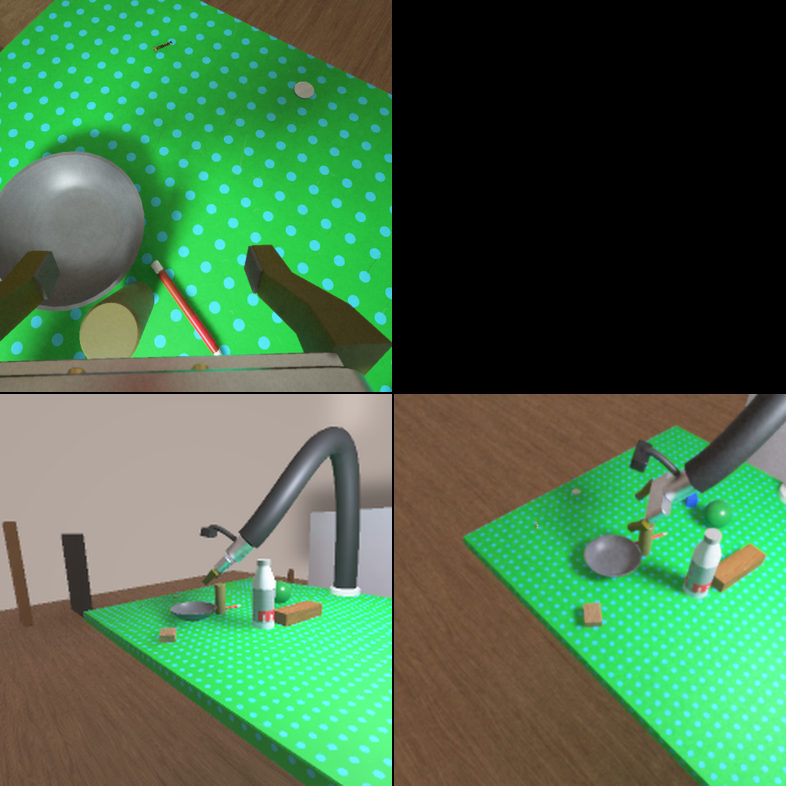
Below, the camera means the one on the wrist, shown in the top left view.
<question>Estimate how far from the lens the pen at (186, 308) is. Answer in cm. Round it. Write numbers in words.</question>
<answer>Eighteen centimetres</answer>
<question>what is distance of the cylinder at (116, 323) to the camera
Answer in cm. Round it. Write numbers in words.</question>
<answer>Eleven centimetres</answer>
<question>Report the depth value at the bolt at (162, 46). Answer in cm. Round it. Write numbers in words.</question>
<answer>Twenty-five centimetres</answer>
